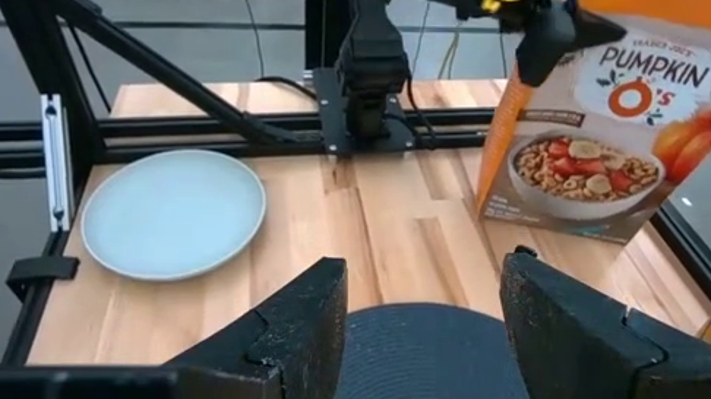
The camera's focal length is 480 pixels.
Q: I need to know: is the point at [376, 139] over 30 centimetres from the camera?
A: yes
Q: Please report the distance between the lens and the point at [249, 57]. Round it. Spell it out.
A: two hundred fifty-three centimetres
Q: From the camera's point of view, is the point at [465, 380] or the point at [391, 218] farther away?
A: the point at [391, 218]
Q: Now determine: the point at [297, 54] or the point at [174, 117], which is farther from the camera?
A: the point at [297, 54]
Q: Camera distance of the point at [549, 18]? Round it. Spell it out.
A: thirty-four centimetres
